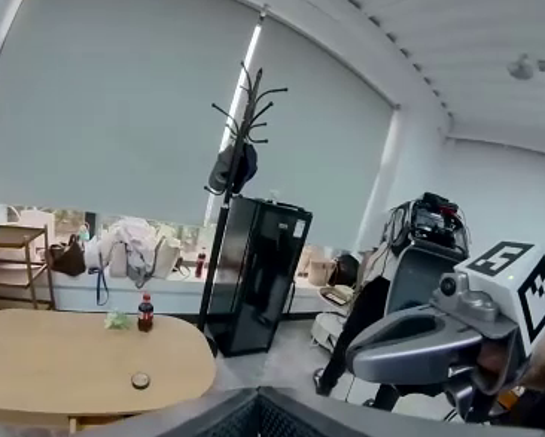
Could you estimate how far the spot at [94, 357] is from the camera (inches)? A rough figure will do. 21 inches.
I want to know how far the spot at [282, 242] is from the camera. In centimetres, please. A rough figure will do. 137 centimetres.
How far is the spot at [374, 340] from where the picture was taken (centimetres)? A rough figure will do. 17 centimetres.
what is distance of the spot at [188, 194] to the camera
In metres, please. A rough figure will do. 1.63 metres.
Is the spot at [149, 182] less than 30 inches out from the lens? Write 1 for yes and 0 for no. 0
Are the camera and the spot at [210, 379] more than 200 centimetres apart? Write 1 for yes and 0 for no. 0
